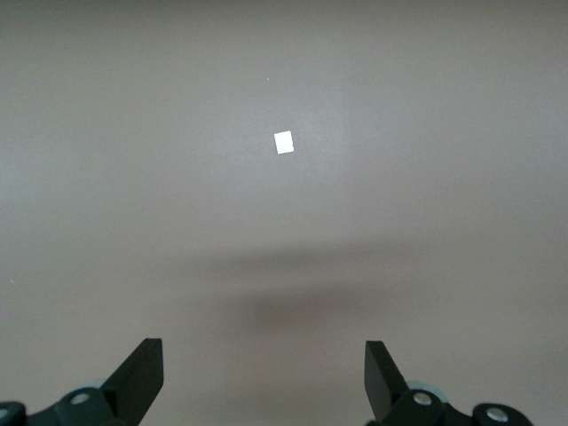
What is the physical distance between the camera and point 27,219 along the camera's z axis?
0.52m

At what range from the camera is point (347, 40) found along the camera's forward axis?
475 mm

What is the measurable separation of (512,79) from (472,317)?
1.137 feet

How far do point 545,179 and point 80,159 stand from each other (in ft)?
2.22

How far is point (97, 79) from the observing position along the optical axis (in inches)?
19.39

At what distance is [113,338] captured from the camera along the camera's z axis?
0.54 metres

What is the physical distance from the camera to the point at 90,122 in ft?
1.64

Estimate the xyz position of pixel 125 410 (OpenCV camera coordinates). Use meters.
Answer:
(-0.055, 0.067, 0.117)

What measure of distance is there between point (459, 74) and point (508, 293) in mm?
328

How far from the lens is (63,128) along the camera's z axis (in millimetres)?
502

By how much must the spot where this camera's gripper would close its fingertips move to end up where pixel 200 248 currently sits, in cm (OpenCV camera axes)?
(-12.0, -1.5, 35.2)

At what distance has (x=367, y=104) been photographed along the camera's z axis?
0.48m

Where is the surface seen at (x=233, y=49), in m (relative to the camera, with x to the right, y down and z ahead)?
(-0.075, -0.236, 0.482)

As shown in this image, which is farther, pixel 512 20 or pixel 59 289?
pixel 59 289

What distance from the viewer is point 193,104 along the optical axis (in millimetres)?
492

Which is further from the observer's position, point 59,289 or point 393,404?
point 59,289

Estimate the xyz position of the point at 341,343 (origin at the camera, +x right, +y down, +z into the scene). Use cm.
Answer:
(8.3, 19.3, 52.5)

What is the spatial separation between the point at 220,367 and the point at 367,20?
555 millimetres

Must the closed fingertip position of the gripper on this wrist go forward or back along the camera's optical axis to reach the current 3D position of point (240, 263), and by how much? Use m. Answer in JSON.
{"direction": "forward", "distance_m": 0.352}

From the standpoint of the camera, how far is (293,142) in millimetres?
494

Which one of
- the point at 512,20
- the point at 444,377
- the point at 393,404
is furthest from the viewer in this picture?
the point at 444,377

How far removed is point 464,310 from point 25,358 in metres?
0.69

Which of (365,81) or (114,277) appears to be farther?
(114,277)

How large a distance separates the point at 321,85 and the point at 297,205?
17.3 cm

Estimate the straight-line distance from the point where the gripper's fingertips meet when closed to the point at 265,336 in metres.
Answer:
0.38

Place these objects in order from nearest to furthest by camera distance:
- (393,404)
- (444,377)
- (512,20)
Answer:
1. (393,404)
2. (512,20)
3. (444,377)

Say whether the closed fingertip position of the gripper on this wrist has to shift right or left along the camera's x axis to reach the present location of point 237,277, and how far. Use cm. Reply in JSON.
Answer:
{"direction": "left", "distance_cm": 6.4}
